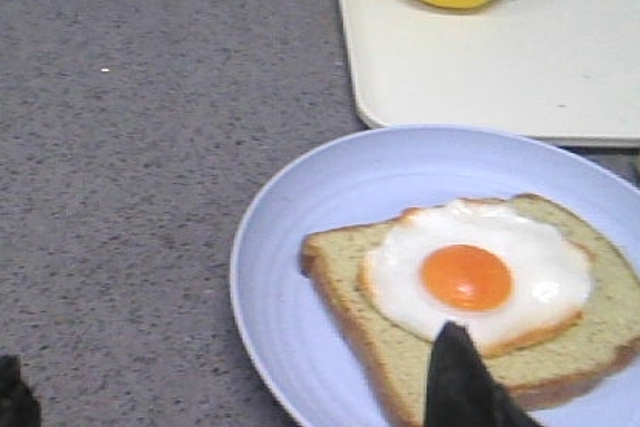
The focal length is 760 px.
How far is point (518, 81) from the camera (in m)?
0.503
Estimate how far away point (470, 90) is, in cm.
49.2
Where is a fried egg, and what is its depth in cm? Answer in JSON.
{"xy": [475, 265], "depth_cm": 33.5}
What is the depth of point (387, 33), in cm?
53.5
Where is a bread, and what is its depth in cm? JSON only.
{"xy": [548, 373], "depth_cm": 31.5}
